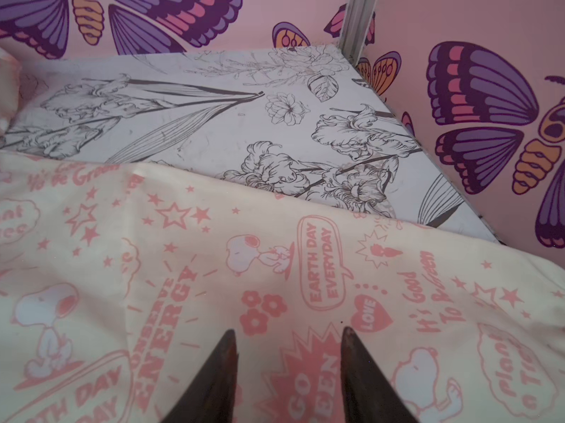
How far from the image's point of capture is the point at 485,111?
254 millimetres

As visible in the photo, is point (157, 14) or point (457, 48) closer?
point (457, 48)

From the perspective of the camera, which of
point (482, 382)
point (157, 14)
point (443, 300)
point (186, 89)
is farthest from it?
point (157, 14)

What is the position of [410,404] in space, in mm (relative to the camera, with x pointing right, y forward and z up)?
(71, 132, -100)

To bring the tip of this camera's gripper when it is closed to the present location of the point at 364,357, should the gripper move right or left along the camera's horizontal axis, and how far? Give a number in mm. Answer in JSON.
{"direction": "right", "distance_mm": 23}

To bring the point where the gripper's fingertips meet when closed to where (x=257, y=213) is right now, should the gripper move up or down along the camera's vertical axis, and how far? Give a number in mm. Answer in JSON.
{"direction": "up", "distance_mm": 48}

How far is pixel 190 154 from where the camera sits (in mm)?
253

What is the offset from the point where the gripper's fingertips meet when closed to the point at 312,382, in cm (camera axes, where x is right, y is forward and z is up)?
(1.4, 4.4, -4.4)

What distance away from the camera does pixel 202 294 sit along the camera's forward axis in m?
0.152

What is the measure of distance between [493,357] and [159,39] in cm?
51.2

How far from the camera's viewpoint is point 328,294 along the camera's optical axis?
17.6 cm

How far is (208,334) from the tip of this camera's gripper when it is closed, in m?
0.063

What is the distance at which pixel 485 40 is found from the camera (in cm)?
24.2

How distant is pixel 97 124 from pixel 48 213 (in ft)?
0.451

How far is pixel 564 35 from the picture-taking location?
18.8 centimetres

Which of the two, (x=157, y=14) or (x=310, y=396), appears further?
(x=157, y=14)

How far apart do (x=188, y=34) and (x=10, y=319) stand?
396 mm

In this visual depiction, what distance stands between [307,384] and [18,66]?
0.404m

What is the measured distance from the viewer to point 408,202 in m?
0.236

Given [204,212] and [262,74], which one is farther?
[262,74]

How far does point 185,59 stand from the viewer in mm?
359

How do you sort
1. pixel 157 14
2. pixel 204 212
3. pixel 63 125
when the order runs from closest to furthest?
pixel 204 212
pixel 63 125
pixel 157 14

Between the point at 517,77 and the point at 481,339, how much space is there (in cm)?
23.5

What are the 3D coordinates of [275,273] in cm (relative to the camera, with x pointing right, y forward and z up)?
(-0.5, 18.0, -4.4)

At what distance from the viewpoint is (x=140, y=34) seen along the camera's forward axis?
0.358 meters

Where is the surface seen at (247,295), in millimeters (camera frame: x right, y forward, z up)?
(-24, 162, -53)

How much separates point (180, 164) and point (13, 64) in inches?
8.26
